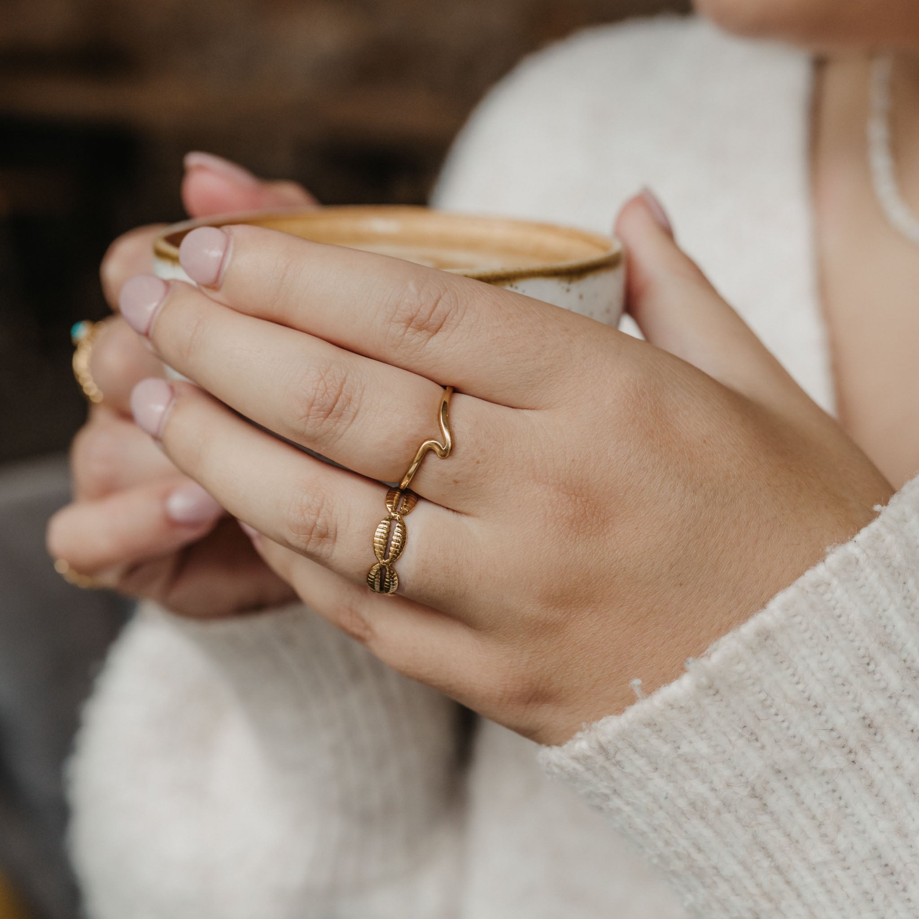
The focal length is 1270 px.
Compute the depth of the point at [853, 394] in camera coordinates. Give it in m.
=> 0.358m
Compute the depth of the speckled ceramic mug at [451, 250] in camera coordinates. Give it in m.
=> 0.292m
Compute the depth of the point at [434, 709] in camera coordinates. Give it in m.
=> 0.397m
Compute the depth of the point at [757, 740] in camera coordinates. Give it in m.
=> 0.243m
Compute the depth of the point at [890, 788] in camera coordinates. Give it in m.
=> 0.248m
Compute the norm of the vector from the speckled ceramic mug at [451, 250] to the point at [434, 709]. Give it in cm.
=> 16.4cm
